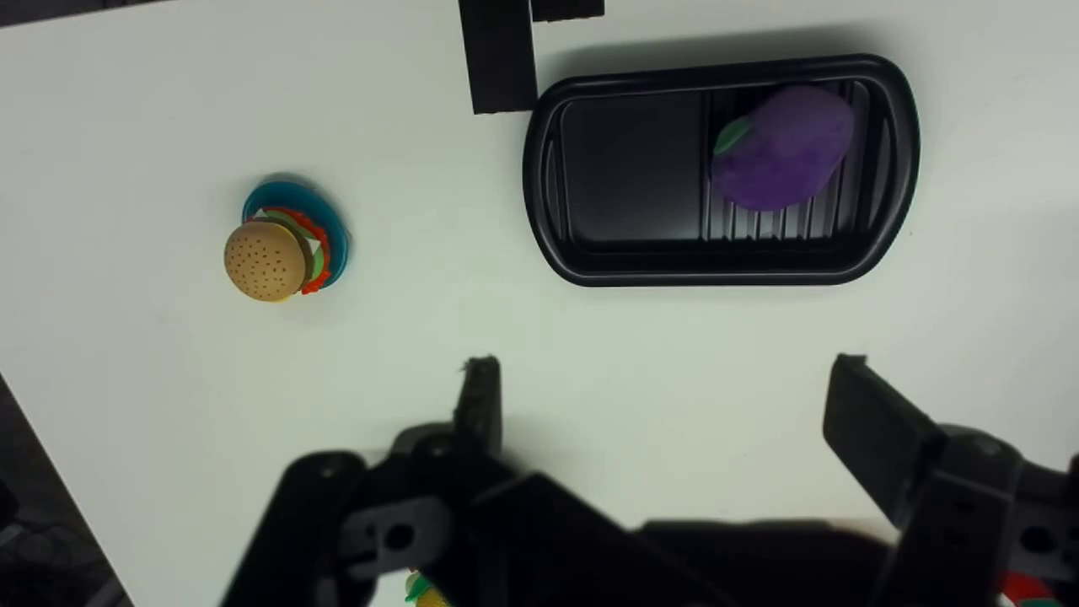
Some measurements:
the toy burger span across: 0.087 m
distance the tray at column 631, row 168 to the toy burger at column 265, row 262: 0.297 m
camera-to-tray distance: 0.463 m
